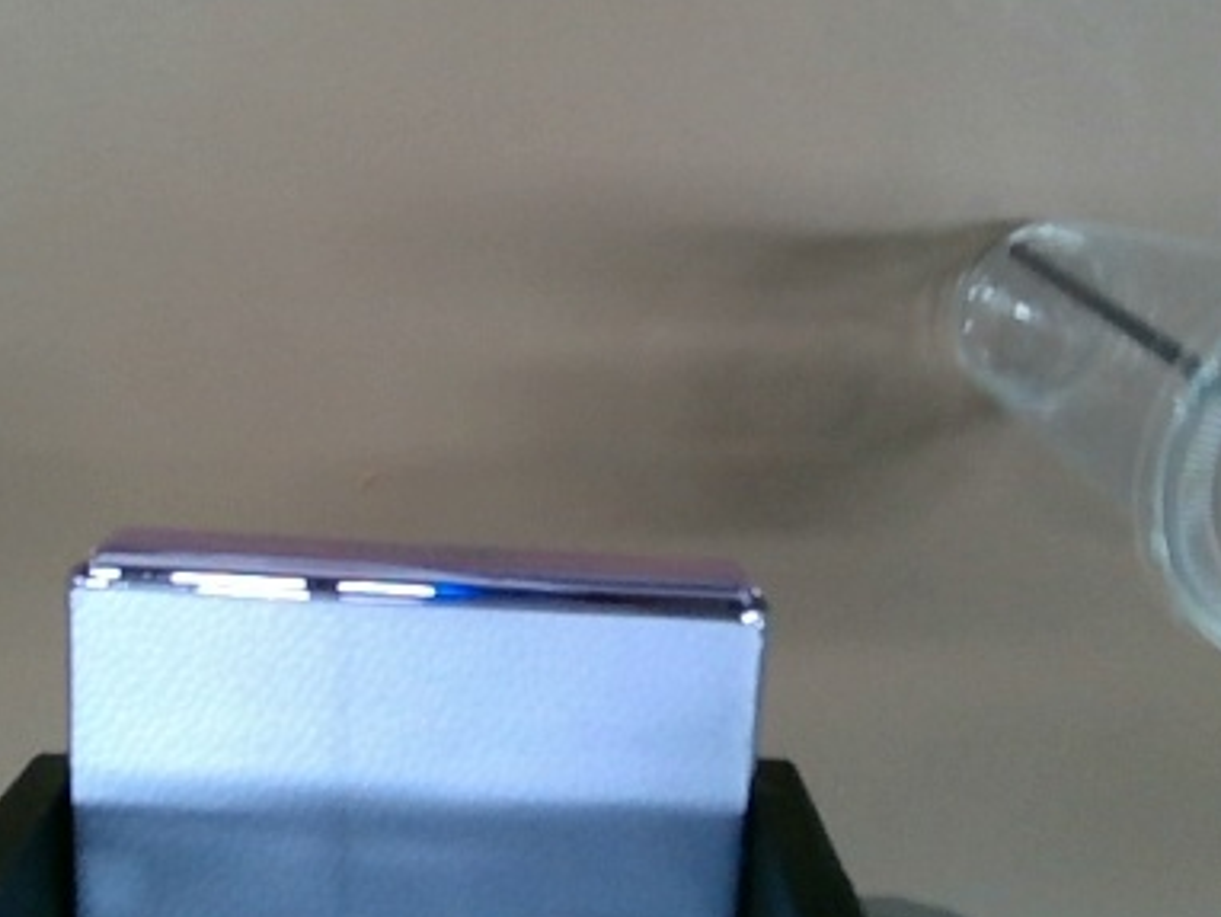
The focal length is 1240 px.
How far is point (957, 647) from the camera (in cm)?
44.1
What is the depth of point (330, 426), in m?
0.392
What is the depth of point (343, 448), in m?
0.394
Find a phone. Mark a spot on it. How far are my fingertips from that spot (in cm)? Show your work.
Where the fingertips would meet: at (425, 803), depth ≈ 16.4 cm
Phone: at (410, 803), depth ≈ 13.2 cm
Forward = object depth − fingertip depth = 13.2 − 16.4 = -3.2 cm
Right of the fingertips ≈ 0.1 cm
Down from the fingertips ≈ -1.2 cm
Total distance = √(forward² + right² + down²) = √((-3.2)² + 0.1² + (-1.2)²) = 3.4 cm
